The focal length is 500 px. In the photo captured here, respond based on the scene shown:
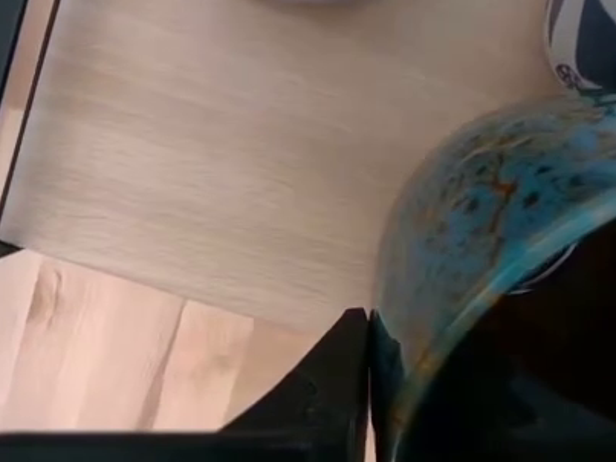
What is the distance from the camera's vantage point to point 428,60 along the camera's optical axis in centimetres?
17.2

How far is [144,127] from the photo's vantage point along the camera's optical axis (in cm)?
17.2

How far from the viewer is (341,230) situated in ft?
0.588

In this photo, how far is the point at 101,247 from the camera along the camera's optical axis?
0.581 ft

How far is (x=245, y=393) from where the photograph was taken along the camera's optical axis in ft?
1.116

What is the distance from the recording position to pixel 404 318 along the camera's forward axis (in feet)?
0.259

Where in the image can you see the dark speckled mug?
(581,178)

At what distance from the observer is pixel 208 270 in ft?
0.589

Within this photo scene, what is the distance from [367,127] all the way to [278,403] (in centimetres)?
12.8

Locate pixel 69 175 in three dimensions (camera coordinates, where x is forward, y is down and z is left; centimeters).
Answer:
(17.3, -1.9, 8.0)

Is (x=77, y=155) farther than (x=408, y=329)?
Yes

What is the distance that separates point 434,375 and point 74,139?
150mm

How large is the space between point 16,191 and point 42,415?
22.5 cm

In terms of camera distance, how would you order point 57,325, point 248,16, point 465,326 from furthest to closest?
1. point 57,325
2. point 248,16
3. point 465,326

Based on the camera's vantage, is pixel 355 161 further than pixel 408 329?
Yes

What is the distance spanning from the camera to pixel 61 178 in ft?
0.568

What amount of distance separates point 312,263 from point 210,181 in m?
0.047

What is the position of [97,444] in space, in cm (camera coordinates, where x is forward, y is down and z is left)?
(3.4, 1.5, 1.4)
